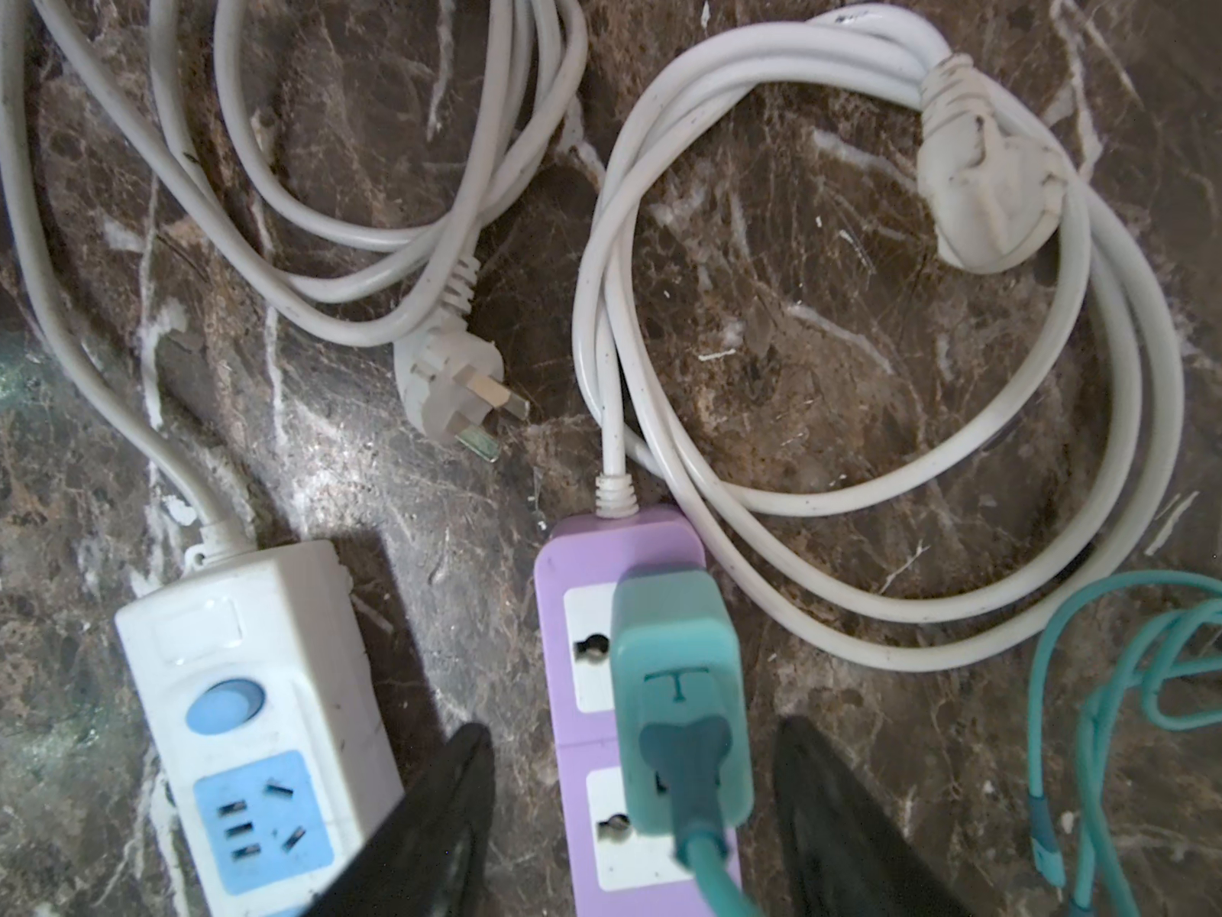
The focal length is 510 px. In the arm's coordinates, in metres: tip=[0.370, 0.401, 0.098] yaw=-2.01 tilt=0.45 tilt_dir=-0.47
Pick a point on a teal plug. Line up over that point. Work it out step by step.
Teal plug: pixel (672, 647)
Spot straight below the gripper: (628, 742)
Gap right in the picture ≈ 0.008 m
Gap up in the picture ≈ 0.015 m
Picture right, in the arm's axes = (cos(yaw), sin(yaw)) = (cos(-2.01), sin(-2.01)) = (-0.425, -0.905)
Picture up, in the arm's axes = (-sin(yaw), cos(yaw)) = (0.905, -0.425)
Move = gap right × picture right + gap up × picture up = 0.008 × (-0.425, -0.905) + 0.015 × (0.905, -0.425) = (0.010, -0.014) m
New position = tip + move = (0.370, 0.401) + (0.010, -0.014) = (0.380, 0.387) m
Length of the move = √(0.010² + (-0.014)²) = 0.017 m
Already lined up (within 0.02 m)? 0.017 < 0.02, so yes
